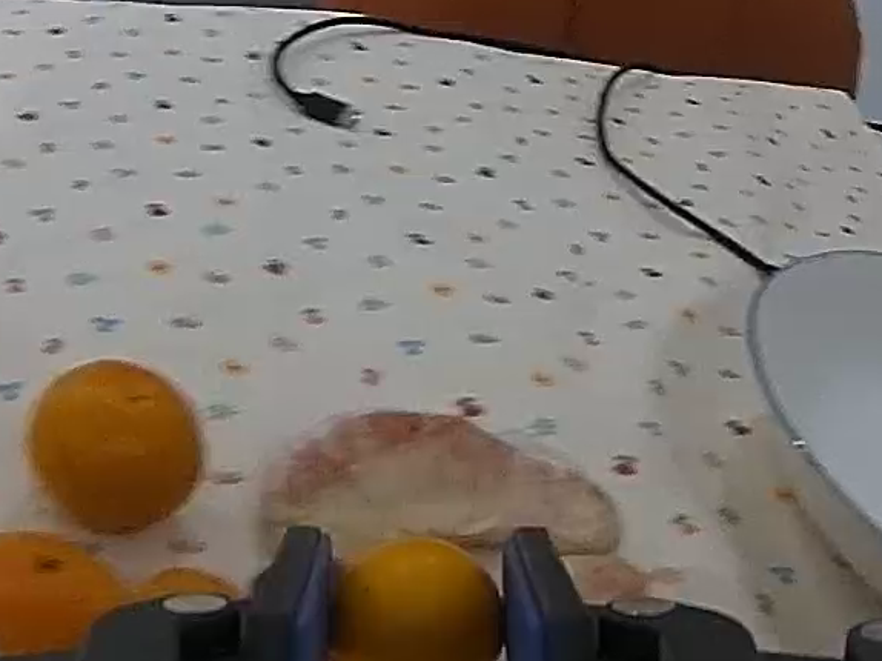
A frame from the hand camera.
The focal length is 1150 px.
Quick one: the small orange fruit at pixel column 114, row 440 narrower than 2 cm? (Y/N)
N
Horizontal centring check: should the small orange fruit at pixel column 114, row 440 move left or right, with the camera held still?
right
